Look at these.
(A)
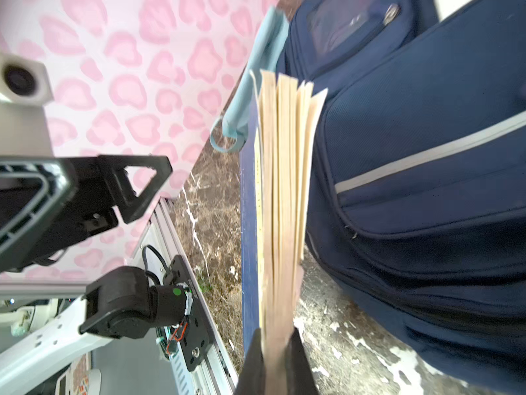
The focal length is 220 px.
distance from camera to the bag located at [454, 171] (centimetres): 14.9
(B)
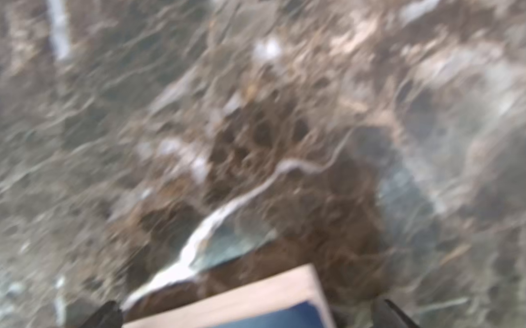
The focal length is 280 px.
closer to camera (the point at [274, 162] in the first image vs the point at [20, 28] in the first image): point at [274, 162] in the first image
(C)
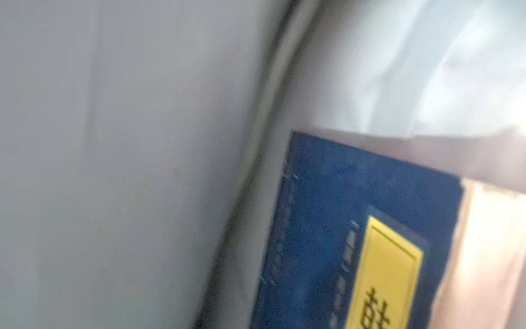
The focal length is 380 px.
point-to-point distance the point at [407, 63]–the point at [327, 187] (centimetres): 4.0
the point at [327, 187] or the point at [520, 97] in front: point at [520, 97]
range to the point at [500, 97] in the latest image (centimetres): 7.8
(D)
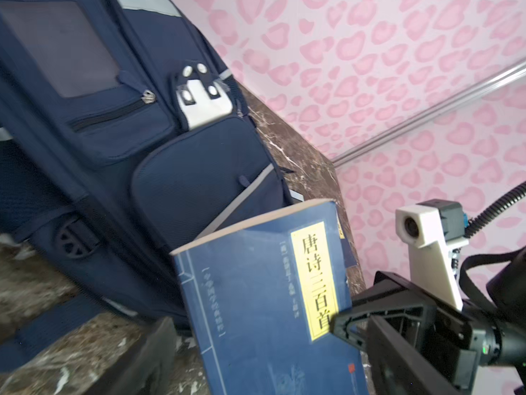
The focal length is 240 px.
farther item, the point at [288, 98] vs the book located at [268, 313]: point at [288, 98]
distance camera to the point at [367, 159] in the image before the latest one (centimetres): 9.0
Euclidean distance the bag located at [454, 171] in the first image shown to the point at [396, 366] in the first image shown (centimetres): 16.4
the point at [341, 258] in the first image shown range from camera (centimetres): 20.9
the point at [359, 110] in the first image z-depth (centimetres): 21.7
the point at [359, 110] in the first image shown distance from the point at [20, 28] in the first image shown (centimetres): 56.3
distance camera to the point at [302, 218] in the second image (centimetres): 9.9
